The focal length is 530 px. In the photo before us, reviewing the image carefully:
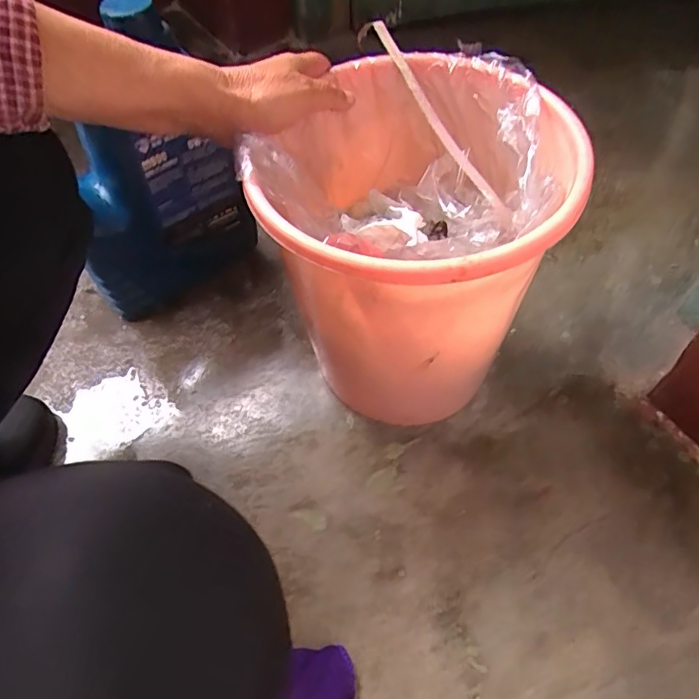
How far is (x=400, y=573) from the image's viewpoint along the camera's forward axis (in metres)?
0.469

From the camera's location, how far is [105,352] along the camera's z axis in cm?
60.6

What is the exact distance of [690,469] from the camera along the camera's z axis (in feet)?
1.631

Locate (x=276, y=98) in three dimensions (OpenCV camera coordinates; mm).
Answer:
(-50, -173, 367)

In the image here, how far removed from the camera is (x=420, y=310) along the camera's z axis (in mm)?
361

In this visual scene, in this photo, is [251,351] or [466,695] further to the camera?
[251,351]

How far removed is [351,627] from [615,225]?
56.2 cm

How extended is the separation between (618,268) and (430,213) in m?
0.293

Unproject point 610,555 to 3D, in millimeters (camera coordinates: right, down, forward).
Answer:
(226, 179, 463)

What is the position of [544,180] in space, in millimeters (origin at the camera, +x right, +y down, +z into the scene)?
(137, -119, 374)

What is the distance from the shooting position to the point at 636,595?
44.5 centimetres

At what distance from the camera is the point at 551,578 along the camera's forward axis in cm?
46.0

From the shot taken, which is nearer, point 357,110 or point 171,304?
point 357,110

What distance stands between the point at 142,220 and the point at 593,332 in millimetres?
494

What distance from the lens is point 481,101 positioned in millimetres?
422

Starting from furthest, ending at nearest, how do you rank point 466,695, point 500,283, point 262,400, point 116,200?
point 262,400 → point 116,200 → point 466,695 → point 500,283

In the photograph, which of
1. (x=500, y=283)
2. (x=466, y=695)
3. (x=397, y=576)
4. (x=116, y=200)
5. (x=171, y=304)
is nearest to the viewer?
(x=500, y=283)

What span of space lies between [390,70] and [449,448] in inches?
13.50

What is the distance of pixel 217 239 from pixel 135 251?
94 millimetres

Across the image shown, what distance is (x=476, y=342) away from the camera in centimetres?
41.9

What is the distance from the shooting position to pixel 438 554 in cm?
47.9

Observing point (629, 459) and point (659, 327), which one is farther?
point (659, 327)

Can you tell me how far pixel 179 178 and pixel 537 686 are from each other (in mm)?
549
